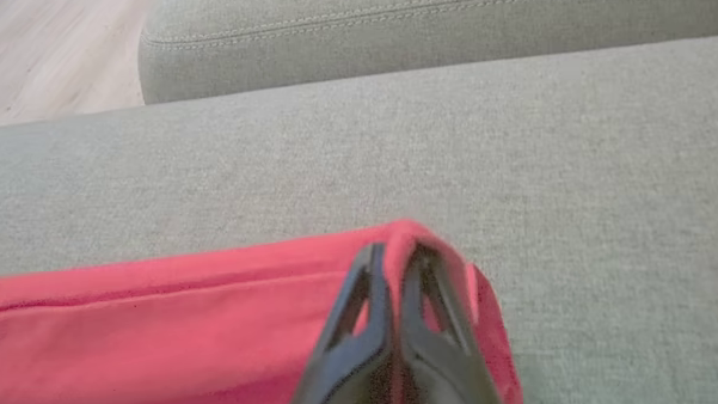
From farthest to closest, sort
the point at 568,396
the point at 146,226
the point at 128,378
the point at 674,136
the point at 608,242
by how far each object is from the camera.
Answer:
1. the point at 146,226
2. the point at 674,136
3. the point at 608,242
4. the point at 568,396
5. the point at 128,378

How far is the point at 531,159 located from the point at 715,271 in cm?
8.1

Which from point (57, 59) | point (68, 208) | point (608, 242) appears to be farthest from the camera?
point (57, 59)

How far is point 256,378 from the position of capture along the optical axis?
12.4cm

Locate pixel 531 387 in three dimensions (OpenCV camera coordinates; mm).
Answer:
(50, 54, 168)

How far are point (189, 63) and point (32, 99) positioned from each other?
91.9 centimetres

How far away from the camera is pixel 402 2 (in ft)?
1.395

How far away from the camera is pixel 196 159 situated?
11.71 inches

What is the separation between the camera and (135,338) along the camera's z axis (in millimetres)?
133

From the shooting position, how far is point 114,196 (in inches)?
11.42

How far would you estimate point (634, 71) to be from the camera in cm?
26.9

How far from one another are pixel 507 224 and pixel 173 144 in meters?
0.189

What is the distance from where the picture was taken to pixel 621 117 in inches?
9.48

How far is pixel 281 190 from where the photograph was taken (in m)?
0.259

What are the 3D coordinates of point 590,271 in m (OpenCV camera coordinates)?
(0.076, 0.023, 0.188)

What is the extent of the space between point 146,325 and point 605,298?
0.134 meters

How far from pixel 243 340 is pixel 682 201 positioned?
0.158 meters

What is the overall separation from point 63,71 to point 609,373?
53.58 inches

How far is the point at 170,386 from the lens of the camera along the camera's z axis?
0.421 feet

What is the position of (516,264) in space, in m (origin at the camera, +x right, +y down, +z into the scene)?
(0.054, 0.021, 0.198)

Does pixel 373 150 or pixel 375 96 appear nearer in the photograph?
pixel 373 150

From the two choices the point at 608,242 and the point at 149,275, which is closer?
the point at 149,275

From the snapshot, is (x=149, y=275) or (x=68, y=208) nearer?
(x=149, y=275)
